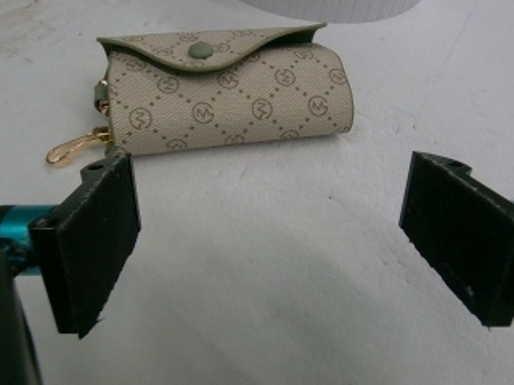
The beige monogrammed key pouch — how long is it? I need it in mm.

About 105mm.

